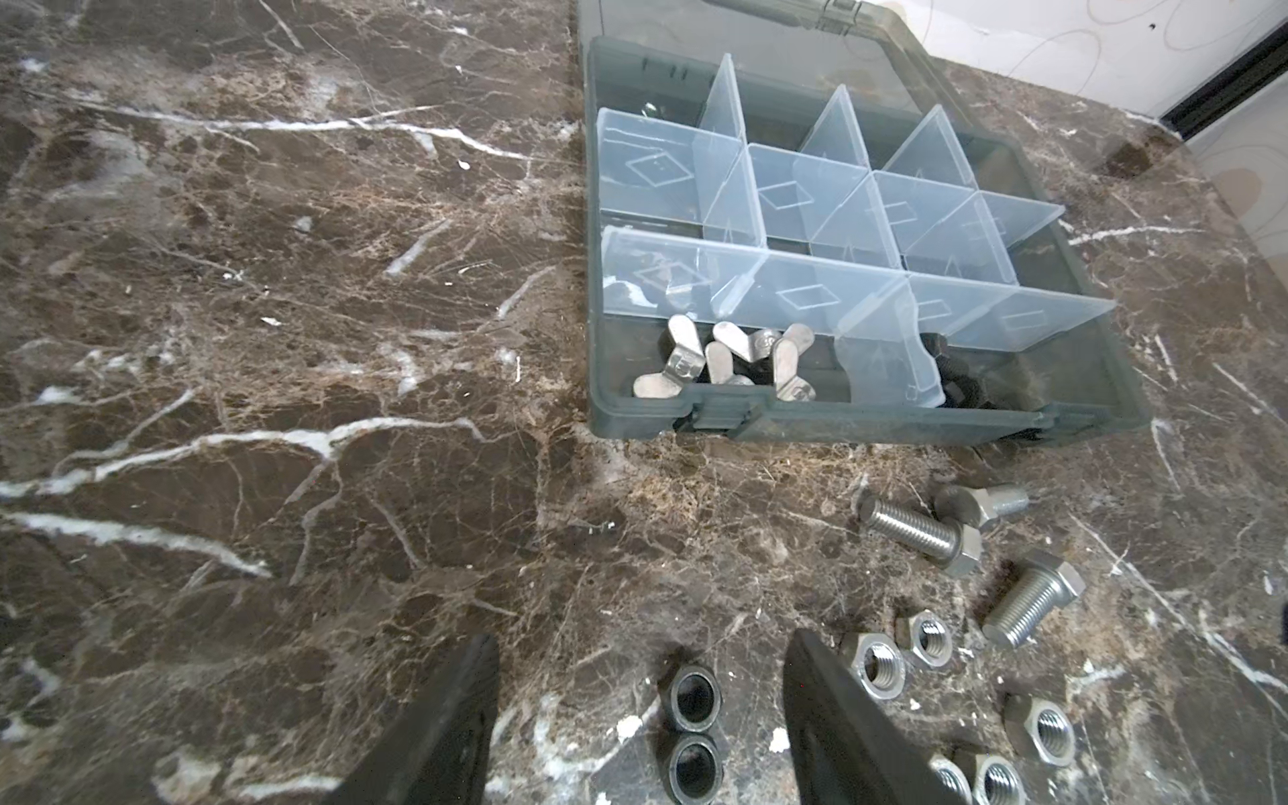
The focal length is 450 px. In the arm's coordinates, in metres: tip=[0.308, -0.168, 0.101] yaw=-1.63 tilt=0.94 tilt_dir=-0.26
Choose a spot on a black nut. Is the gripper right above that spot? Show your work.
Black nut: at (691, 691)
Where the gripper would land: (576, 644)
Offset right in the picture ≈ 0.045 m
Offset up in the picture ≈ -0.016 m
Picture right, in the arm's axes = (cos(yaw), sin(yaw)) = (cos(-1.63), sin(-1.63)) = (-0.059, -0.998)
Picture up, in the arm's axes = (-sin(yaw), cos(yaw)) = (0.998, -0.059)
Move = offset right × picture right + offset up × picture up = 0.045 × (-0.059, -0.998) + (-0.016) × (0.998, -0.059) = (-0.019, -0.044) m
Goal = tip + move = (0.308, -0.168) + (-0.019, -0.044) = (0.289, -0.212) m
Length of the move = √((-0.019)² + (-0.044)²) = 0.048 m
Lined up (within 0.02 m)? 0.048 ≥ 0.02, so no
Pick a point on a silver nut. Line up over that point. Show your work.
Silver nut: at (1040, 730)
Where the gripper would land: (576, 644)
Offset right in the picture ≈ 0.214 m
Offset up in the picture ≈ -0.036 m
Picture right, in the arm's axes = (cos(yaw), sin(yaw)) = (cos(-1.63), sin(-1.63)) = (-0.059, -0.998)
Picture up, in the arm's axes = (-sin(yaw), cos(yaw)) = (0.998, -0.059)
Move = offset right × picture right + offset up × picture up = 0.214 × (-0.059, -0.998) + (-0.036) × (0.998, -0.059) = (-0.049, -0.211) m
Goal = tip + move = (0.308, -0.168) + (-0.049, -0.211) = (0.259, -0.379) m
Length of the move = √((-0.049)² + (-0.211)²) = 0.217 m
Lined up before the move (within 0.02 m)? 0.217 ≥ 0.02, so no
